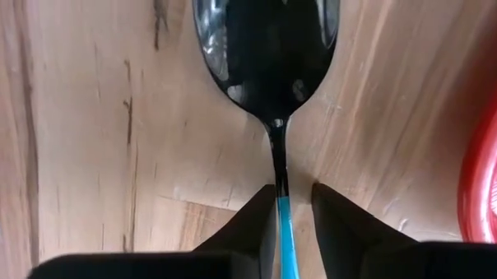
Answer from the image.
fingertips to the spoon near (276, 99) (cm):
4.2
